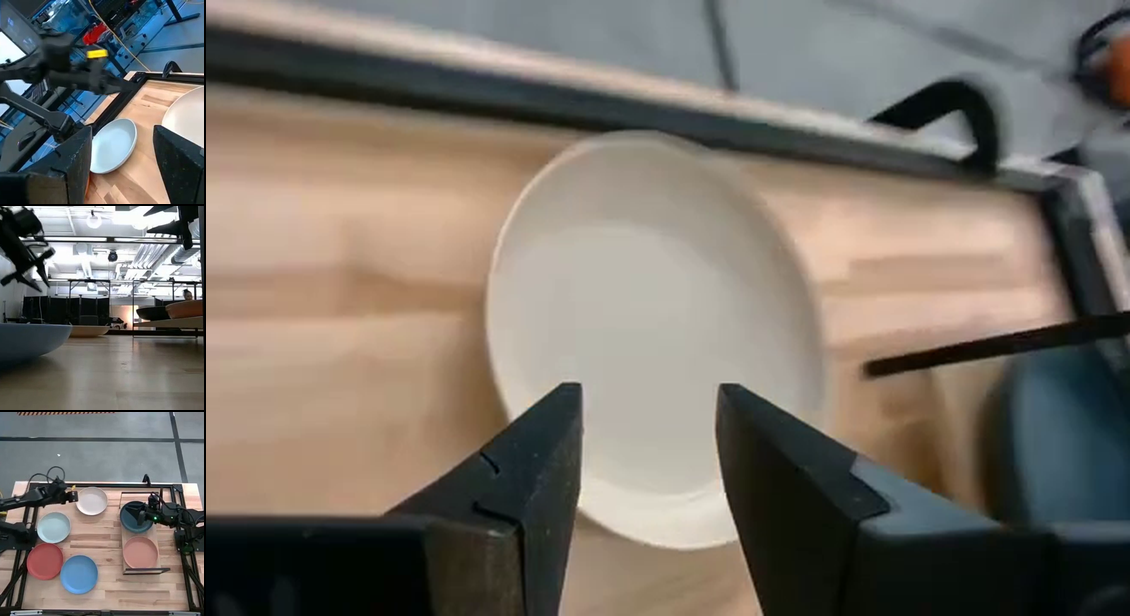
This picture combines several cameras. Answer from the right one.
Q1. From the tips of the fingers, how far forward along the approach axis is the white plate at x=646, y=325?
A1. 178 mm

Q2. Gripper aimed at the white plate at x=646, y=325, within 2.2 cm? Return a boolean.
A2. false

